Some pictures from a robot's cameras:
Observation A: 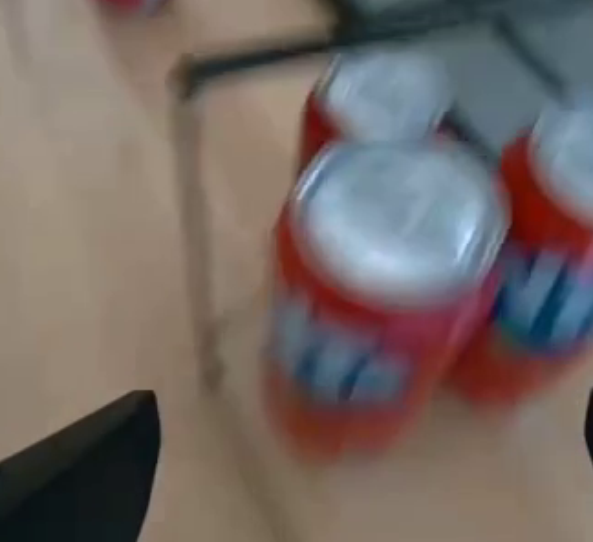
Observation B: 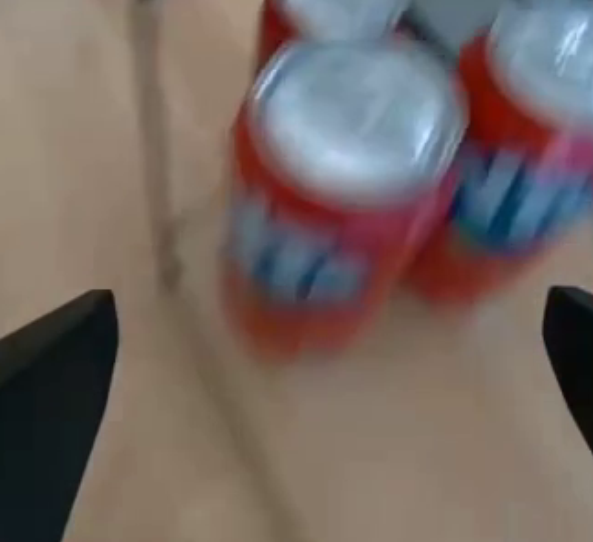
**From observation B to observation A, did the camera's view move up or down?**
up

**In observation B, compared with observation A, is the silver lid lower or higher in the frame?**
higher

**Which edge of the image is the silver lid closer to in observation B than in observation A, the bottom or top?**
top

